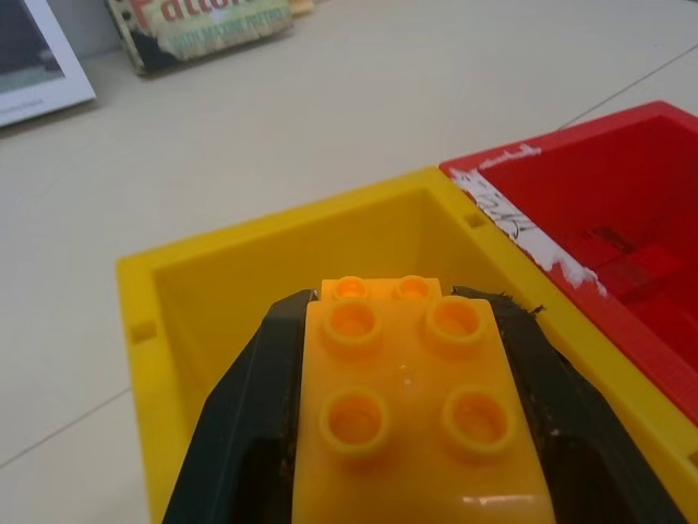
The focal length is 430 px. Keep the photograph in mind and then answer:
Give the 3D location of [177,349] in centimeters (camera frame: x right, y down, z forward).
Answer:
(-4.9, 2.5, 12.3)

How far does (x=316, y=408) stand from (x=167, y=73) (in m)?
0.45

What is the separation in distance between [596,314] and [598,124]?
0.10 m

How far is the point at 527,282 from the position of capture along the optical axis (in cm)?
12.3

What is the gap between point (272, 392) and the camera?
6.5 centimetres

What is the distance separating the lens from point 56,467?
16.7 centimetres

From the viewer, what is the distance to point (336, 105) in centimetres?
36.3

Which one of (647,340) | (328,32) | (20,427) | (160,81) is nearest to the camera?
(647,340)

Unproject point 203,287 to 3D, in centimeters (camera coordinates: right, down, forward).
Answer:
(-4.6, 0.8, 13.8)

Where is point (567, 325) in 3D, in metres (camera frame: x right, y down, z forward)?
(0.057, 0.016, 0.111)

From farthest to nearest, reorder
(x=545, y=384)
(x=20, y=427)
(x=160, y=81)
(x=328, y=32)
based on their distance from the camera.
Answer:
(x=328, y=32) → (x=160, y=81) → (x=20, y=427) → (x=545, y=384)

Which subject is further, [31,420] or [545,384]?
[31,420]

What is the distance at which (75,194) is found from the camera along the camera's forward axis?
29.2 centimetres

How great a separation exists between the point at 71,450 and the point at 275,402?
158 millimetres

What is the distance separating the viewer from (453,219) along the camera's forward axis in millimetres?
143

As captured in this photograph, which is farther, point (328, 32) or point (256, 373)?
point (328, 32)

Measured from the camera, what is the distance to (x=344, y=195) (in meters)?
0.15

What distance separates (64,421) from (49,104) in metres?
0.29

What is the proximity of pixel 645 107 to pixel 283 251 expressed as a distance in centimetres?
16.5

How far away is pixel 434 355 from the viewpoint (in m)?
0.07

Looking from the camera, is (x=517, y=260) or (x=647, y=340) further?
(x=517, y=260)

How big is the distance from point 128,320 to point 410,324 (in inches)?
3.36

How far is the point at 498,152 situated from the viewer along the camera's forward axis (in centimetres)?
16.6
